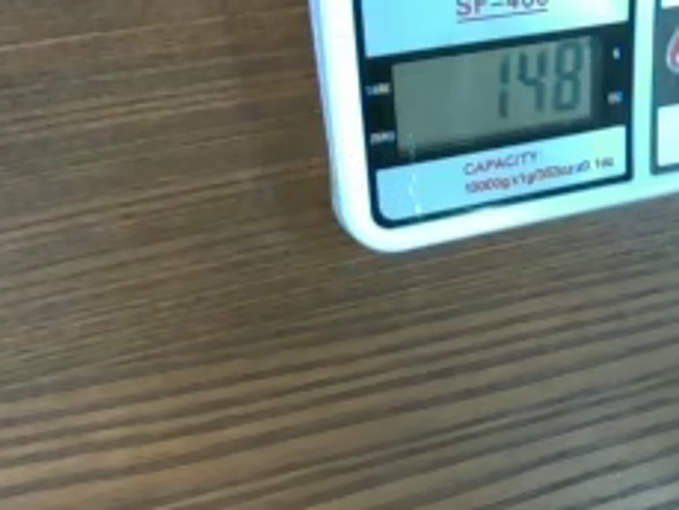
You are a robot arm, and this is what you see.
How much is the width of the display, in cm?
1.8
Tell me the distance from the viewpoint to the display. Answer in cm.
21.2
